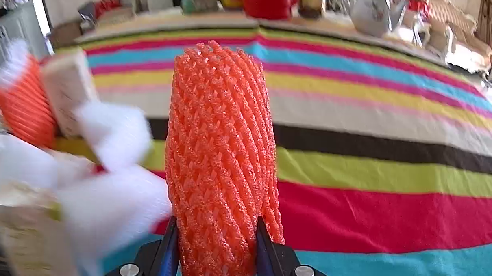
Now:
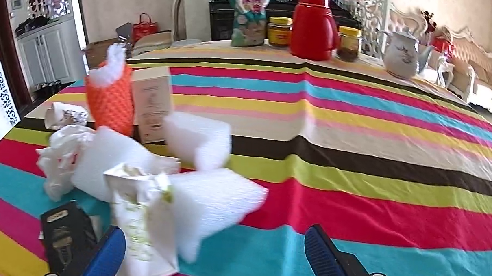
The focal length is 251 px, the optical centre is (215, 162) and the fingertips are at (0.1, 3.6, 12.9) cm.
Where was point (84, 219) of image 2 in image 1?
out of view
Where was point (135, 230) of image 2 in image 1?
[24, 257]
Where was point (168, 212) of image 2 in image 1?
[61, 231]
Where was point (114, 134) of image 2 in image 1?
[16, 142]
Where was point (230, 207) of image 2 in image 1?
[134, 217]
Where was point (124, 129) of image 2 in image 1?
[38, 128]
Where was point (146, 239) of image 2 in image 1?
[42, 263]
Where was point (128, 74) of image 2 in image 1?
[34, 71]
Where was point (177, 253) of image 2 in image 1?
[81, 273]
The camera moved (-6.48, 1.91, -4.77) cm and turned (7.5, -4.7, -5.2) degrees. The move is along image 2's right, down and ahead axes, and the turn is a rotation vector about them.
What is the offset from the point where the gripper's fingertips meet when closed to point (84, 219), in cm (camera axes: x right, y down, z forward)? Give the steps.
In image 1: out of view, so can't triangulate
Estimated depth ~ 18.2 cm
Right of the camera ~ -10.8 cm
Down from the camera ~ 4.7 cm
From the fingertips = (right, down, depth) - fingertips = (-10.8, 4.7, 18.2) - (0.1, 3.6, 12.9) = (-10.9, 1.1, 5.3) cm
Between the fingers? no
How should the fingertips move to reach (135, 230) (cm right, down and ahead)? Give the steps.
In image 1: (24, 257)
Lens distortion: too large to triangulate
Estimated depth ~ 17.2 cm
Right of the camera ~ -5.9 cm
Down from the camera ~ 5.0 cm
From the fingertips = (right, down, depth) - fingertips = (-5.9, 5.0, 17.2) - (0.1, 3.6, 12.9) = (-6.0, 1.4, 4.3) cm
Between the fingers? no
